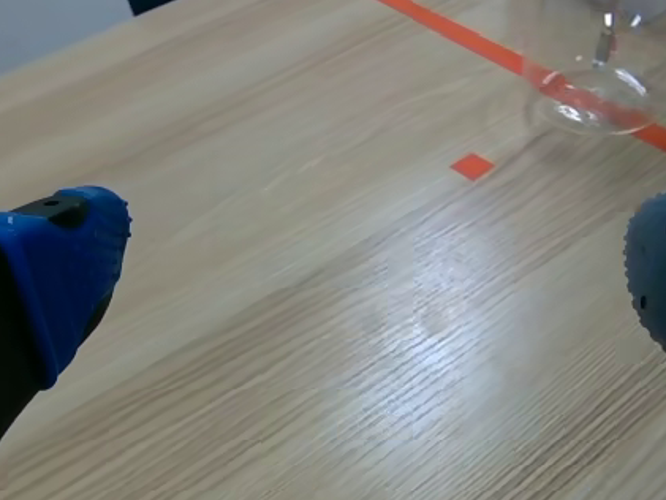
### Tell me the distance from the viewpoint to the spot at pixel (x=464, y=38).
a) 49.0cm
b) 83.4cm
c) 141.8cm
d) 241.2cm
a

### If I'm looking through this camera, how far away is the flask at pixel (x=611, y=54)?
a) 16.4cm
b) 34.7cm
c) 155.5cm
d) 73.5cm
b

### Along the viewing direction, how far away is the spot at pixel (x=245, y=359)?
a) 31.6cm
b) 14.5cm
a

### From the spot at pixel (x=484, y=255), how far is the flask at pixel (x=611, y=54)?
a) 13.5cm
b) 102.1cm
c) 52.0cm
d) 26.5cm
a

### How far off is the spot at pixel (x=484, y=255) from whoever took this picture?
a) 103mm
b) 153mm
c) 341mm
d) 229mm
c

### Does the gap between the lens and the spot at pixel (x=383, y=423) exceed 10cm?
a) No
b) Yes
b

